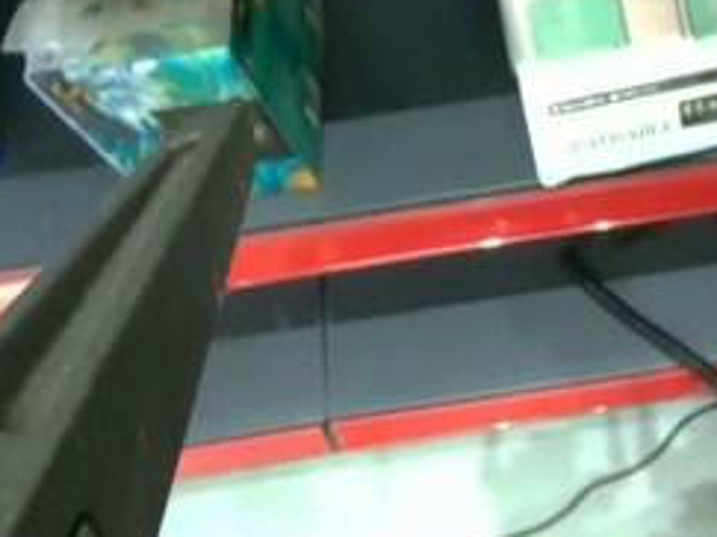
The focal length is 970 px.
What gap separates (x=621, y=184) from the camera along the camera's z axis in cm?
69.4

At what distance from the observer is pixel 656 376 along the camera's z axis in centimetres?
99.0

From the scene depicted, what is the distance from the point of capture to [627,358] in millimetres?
1005

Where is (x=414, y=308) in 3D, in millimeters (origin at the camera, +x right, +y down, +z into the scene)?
(66, 44, 1086)

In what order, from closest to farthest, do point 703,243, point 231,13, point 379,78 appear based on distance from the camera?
point 231,13 < point 379,78 < point 703,243

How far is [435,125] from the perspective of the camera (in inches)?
30.29

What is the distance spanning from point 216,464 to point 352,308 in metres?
0.218

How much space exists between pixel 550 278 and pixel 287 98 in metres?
0.451

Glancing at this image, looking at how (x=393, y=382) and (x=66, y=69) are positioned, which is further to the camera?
(x=393, y=382)

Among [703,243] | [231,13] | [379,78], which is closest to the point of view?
[231,13]

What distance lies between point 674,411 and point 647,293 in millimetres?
141

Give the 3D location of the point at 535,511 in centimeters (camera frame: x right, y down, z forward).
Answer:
(19.8, 26.9, 108.1)

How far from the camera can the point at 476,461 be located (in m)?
1.112

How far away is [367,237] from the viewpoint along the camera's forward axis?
0.757 meters

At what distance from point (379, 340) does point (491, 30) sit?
0.407m

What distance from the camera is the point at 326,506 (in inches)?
45.15

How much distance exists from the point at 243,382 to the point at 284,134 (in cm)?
46.6

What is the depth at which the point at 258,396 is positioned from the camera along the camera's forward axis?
1.100 metres

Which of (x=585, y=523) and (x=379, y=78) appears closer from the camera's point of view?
(x=379, y=78)

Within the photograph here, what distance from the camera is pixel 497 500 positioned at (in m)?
1.095

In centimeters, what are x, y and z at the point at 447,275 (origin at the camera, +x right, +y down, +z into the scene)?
(10.2, 0.9, 109.2)

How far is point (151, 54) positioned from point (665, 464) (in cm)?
72.3
